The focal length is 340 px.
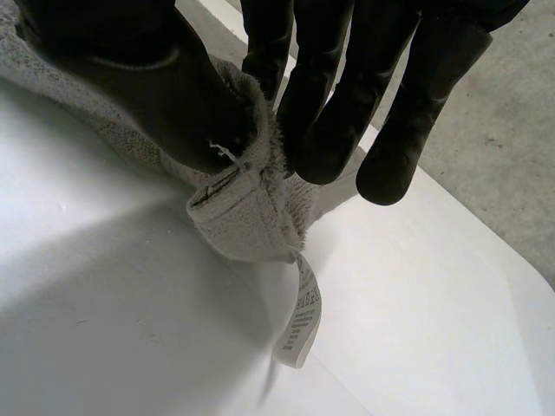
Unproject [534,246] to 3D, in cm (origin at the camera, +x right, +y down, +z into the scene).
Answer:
(44.9, 7.1, 58.4)

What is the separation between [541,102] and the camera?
0.524 metres

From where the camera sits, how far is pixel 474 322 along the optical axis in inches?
11.02

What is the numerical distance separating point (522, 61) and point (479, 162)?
16.4 cm

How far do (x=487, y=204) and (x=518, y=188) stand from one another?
0.051m

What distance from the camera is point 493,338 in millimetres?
283

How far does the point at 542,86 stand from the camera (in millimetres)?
518

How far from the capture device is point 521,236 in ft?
1.931

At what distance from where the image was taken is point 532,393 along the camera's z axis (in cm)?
25.8

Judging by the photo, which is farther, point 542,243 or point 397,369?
point 542,243

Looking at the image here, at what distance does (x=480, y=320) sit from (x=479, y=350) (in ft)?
0.145

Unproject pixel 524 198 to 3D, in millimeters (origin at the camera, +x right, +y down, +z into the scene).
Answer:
(421, -11, 570)

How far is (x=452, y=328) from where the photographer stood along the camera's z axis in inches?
9.98

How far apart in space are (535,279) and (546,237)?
0.098 m

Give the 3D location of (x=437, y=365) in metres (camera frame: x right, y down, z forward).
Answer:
(0.102, 0.100, 0.212)

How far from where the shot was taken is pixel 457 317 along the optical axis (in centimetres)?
26.8

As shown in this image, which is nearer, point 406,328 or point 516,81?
point 406,328

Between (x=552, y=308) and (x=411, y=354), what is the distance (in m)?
0.402

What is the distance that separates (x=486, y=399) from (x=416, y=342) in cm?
5.9

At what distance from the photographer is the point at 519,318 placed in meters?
0.353

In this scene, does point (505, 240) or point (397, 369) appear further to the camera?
point (505, 240)
